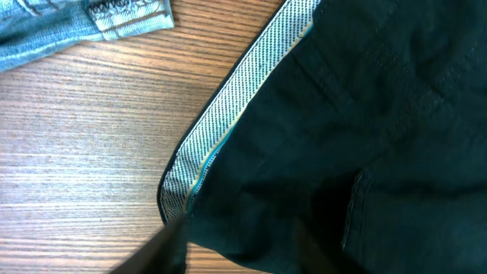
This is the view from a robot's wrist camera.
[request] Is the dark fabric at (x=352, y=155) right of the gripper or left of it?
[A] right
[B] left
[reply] A
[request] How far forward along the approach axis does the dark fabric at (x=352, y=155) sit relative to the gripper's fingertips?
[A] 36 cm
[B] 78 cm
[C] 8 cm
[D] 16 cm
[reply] C
